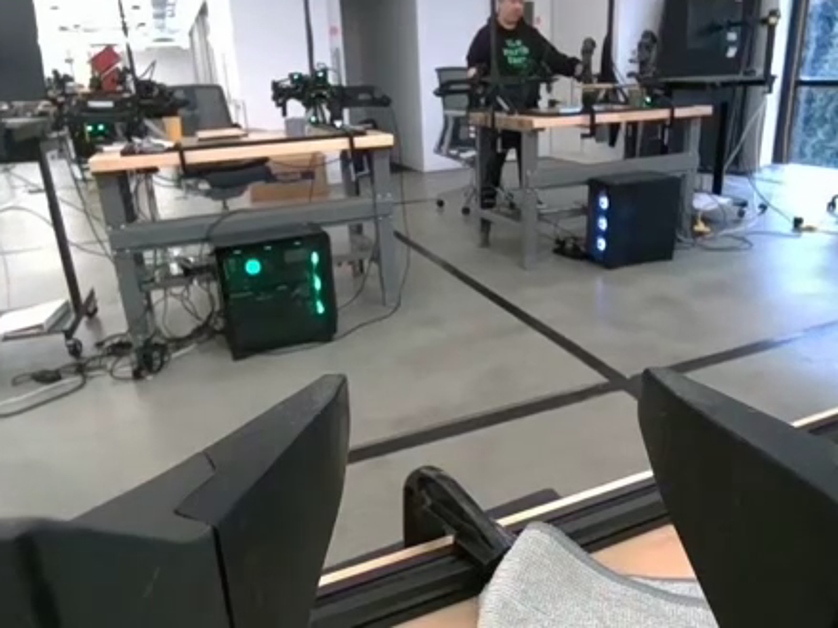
How much should the hand move in the plane normal to the approach direction to point right at the grey cloth at pixel (552, 588)? -> 0.044 metres right and 0.171 metres down
How far in the gripper's pointing direction does the grey cloth at pixel (552, 588) lie beyond the fingertips? -> 0.124 metres
